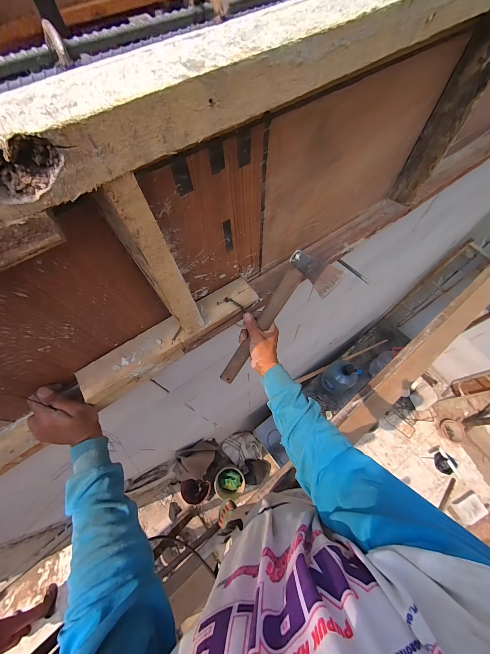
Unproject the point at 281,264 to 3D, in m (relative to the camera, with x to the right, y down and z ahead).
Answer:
(0.080, -0.136, 0.547)

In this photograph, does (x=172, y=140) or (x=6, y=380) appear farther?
(x=6, y=380)

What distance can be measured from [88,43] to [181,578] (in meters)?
1.616

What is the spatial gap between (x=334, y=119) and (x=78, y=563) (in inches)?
27.59

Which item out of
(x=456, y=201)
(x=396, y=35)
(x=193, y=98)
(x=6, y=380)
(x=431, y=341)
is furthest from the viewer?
(x=431, y=341)

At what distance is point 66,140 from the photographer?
0.521 ft

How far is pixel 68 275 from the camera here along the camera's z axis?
293 mm

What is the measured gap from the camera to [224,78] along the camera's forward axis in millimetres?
185

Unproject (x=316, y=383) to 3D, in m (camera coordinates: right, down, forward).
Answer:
(0.749, 0.584, 2.616)

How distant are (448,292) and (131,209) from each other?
2.703 m

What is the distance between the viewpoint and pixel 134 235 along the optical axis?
242 mm

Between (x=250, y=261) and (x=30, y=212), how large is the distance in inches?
14.16

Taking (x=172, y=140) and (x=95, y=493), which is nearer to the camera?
(x=172, y=140)

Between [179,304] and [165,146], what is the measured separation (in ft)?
0.678

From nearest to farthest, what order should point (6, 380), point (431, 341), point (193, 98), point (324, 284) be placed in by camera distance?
1. point (193, 98)
2. point (6, 380)
3. point (324, 284)
4. point (431, 341)

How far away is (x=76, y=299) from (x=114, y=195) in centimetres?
17.8

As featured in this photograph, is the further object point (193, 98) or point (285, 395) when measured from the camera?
point (285, 395)

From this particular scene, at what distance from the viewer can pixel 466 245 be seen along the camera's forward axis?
201.2 cm

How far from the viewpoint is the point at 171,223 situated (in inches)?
12.69

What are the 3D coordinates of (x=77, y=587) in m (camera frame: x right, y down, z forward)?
(-0.212, 0.331, 0.319)

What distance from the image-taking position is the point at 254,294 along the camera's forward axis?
0.495 meters

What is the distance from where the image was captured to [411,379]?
4.816ft

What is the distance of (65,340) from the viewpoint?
0.364m
